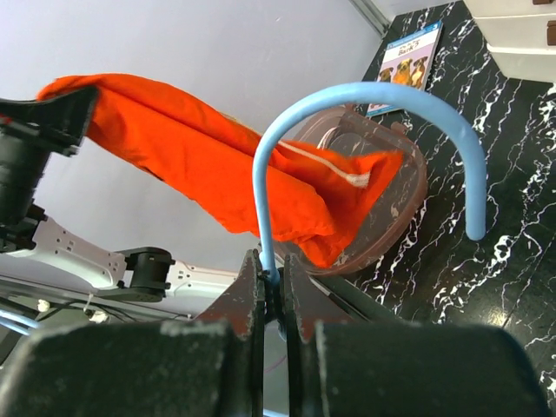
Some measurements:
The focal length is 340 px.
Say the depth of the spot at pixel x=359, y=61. The spot at pixel x=359, y=61 sits about 100.7 cm away.
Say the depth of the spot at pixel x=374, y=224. The spot at pixel x=374, y=224 sits about 72.1 cm away.
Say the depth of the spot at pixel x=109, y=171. The spot at pixel x=109, y=171 sits about 77.2 cm away.
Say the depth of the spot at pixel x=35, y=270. The spot at pixel x=35, y=270 sits about 76.2 cm away.
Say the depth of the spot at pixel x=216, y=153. The spot at pixel x=216, y=153 sits about 45.5 cm away.
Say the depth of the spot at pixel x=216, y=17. The spot at pixel x=216, y=17 sits about 78.2 cm away.
